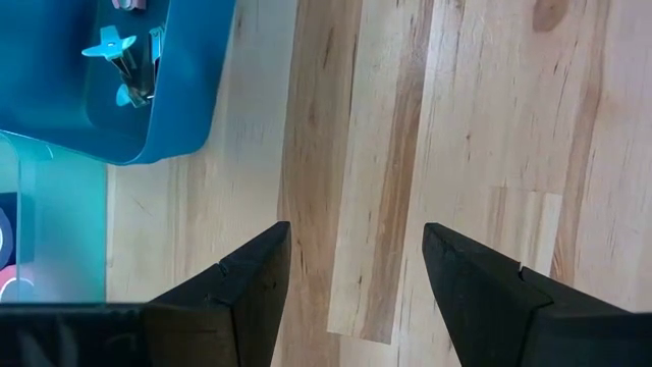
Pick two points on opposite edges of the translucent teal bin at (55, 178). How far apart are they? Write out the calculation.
True size: about 6.3 cm
Edges: (16, 218), (105, 218)
Size in the image = 105 - 16 = 89 px
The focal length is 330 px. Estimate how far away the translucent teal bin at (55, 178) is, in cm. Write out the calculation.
Distance = focal length * true size / size in the image = 330 * 6.3 / 89 = 23.4 cm
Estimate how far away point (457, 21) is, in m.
0.20
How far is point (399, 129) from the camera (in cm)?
21.2
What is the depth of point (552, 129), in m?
0.19
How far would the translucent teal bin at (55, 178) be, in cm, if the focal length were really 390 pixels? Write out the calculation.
Distance = focal length * true size / size in the image = 390 * 6.3 / 89 = 27.6 cm
